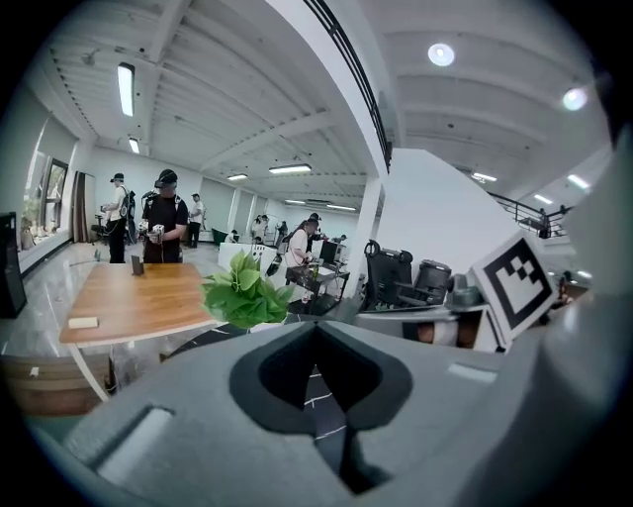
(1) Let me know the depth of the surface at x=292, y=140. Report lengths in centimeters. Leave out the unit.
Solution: 232
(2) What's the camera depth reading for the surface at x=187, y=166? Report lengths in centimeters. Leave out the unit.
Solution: 371
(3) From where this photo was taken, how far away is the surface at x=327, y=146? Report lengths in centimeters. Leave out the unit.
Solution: 229
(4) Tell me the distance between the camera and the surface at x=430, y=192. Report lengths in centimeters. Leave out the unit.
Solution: 293
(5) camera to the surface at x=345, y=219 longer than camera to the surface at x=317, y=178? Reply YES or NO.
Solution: YES
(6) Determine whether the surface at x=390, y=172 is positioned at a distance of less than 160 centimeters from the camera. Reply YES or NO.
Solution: NO
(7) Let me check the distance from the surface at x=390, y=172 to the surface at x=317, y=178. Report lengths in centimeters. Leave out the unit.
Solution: 193
